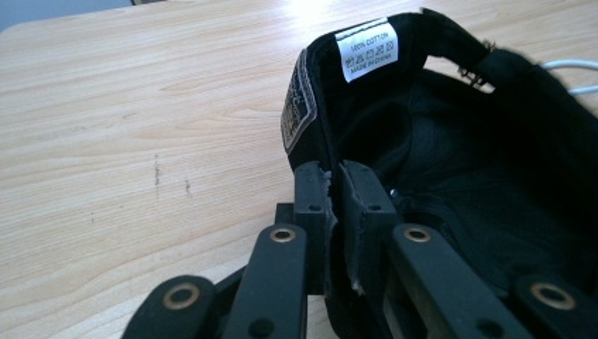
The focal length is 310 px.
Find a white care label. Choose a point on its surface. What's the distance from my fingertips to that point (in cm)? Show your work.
Where the fingertips would meet: at (325, 190), depth ≈ 11.4 cm
White care label: at (368, 43), depth ≈ 15.6 cm
Ahead = object depth - fingertip depth = 15.6 - 11.4 = 4.2 cm
Right of the fingertips ≈ 2.6 cm
Down from the fingertips ≈ -7.2 cm
Total distance = √(ahead² + right² + down²) = √(4.2² + 2.6² + (-7.2)²) = 8.7 cm
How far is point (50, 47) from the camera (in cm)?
32.3
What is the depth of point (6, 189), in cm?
21.5
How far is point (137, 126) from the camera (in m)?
0.253
